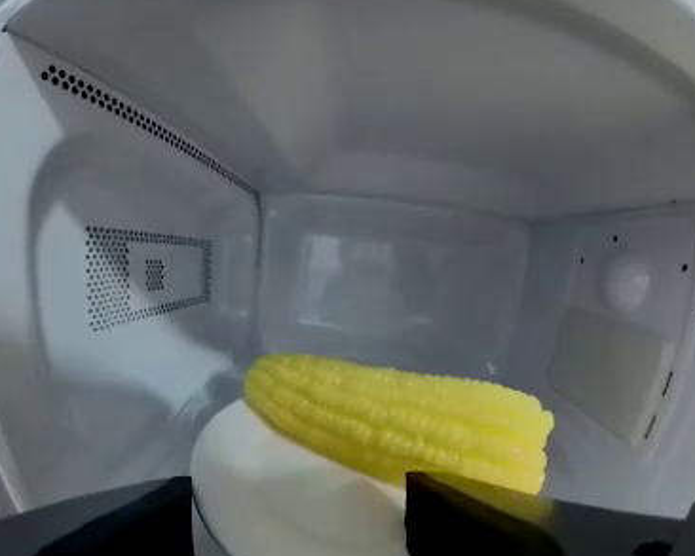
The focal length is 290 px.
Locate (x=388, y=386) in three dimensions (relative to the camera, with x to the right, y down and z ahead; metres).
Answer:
(0.016, 0.039, 0.101)

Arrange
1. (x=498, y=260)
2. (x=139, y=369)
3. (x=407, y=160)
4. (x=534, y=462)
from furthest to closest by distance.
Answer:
(x=498, y=260), (x=407, y=160), (x=139, y=369), (x=534, y=462)

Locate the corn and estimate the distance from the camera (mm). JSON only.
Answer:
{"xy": [399, 420], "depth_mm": 90}

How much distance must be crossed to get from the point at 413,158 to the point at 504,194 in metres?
0.10

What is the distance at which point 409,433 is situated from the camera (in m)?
0.09

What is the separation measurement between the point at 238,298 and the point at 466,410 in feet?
0.80

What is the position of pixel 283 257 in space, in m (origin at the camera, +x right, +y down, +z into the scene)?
(-0.068, -0.024, 0.306)

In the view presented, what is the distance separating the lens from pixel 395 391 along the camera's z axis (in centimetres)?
9.9

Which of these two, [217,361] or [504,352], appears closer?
[217,361]

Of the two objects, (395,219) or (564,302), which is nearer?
(564,302)

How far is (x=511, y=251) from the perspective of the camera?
301 mm

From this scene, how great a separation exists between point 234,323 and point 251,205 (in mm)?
122

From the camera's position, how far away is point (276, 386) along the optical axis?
0.11m

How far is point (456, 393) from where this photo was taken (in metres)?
0.10

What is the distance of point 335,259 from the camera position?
308mm

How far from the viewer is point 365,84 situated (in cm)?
14.0

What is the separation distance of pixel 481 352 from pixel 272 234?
0.27 metres

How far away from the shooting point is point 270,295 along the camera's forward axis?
1.005 ft
